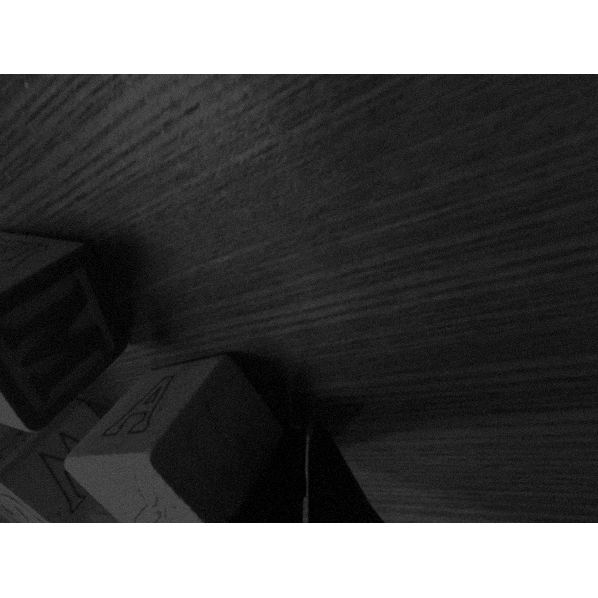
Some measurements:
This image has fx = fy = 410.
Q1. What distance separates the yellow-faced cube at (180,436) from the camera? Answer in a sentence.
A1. It's about 7.6 centimeters away.

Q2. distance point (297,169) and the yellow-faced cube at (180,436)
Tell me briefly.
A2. Just about 5.3 centimeters.

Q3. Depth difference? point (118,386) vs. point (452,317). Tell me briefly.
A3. 5.1 centimeters farther.

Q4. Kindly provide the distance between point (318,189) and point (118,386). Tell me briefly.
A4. Roughly 8.9 centimeters in a straight line.

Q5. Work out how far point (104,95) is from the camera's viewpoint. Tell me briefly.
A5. Estimated at 6.7 centimeters.

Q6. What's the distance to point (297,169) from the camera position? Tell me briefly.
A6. About 6.2 centimeters.

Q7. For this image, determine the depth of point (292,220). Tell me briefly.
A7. 6.8 centimeters, roughly.

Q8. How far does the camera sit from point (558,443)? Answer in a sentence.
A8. I'd say 7.4 centimeters.

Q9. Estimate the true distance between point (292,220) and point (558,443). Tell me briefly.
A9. 6.4 centimeters

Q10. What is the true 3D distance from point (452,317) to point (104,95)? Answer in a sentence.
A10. I get 6.9 centimeters.

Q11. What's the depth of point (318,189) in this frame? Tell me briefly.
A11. Around 6.3 centimeters.

